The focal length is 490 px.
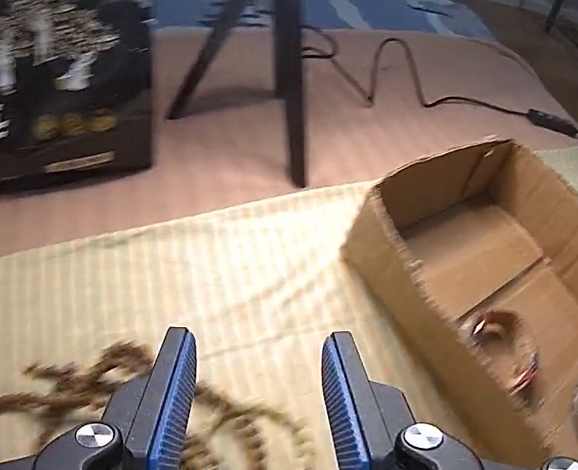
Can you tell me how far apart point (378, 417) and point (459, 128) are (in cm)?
42.9

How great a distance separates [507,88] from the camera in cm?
54.8

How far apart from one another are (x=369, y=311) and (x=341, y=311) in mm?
19

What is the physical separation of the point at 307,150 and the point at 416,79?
0.20 m

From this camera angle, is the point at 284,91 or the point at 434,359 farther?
the point at 284,91

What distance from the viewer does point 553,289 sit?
335 millimetres

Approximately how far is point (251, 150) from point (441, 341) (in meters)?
0.22

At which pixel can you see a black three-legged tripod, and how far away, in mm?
[289, 39], 316 mm

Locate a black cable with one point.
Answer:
[458,99]

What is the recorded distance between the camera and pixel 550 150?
0.47 m

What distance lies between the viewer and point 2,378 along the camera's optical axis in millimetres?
224

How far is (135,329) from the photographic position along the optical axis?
263 millimetres

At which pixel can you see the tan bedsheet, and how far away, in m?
[412, 132], 0.440 m

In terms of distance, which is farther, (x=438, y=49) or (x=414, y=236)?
(x=438, y=49)

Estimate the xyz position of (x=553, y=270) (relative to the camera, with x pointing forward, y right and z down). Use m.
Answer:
(0.347, 0.212, 0.030)

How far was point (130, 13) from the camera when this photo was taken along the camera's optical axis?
0.28 meters

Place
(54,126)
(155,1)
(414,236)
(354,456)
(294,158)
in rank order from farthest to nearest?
(155,1)
(294,158)
(414,236)
(54,126)
(354,456)

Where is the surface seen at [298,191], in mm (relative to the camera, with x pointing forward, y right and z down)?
(366, 7, -33)

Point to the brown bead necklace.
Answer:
(61, 403)

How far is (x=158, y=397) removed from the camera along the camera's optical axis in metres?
0.09

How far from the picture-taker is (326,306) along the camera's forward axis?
0.975ft
